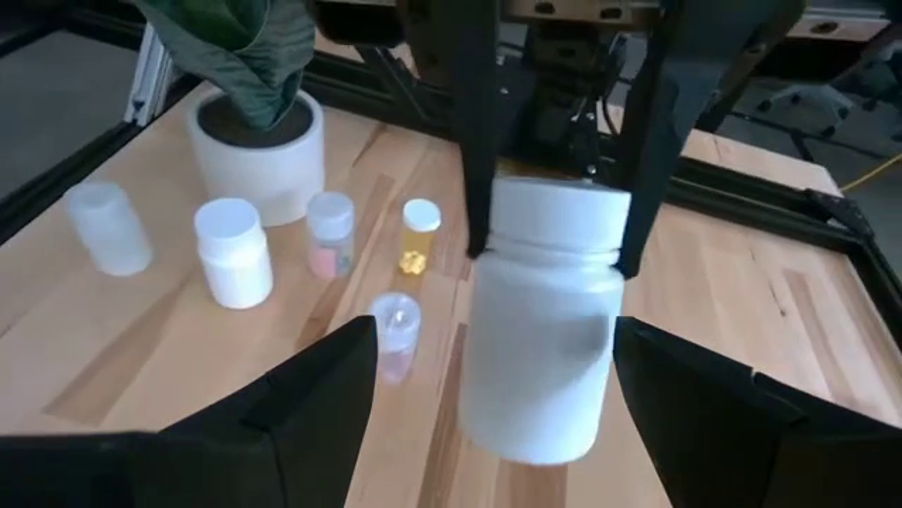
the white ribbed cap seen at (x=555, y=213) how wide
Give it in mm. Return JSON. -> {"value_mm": 16}
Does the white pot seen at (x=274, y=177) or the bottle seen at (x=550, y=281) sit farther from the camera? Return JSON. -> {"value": "white pot"}
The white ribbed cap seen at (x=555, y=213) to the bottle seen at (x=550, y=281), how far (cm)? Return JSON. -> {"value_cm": 1.6}
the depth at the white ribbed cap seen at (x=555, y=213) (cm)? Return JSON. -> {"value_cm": 10.9}
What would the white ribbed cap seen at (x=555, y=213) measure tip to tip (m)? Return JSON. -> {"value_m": 0.033}
